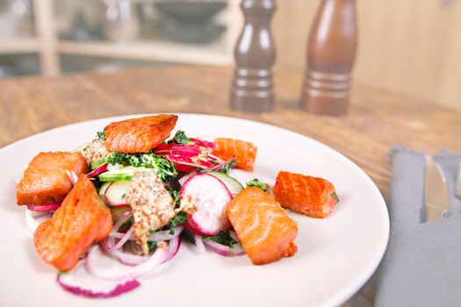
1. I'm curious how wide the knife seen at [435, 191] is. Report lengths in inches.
I'd estimate 0.8 in.
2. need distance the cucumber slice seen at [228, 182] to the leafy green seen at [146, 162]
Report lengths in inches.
About 2.5 in apart.
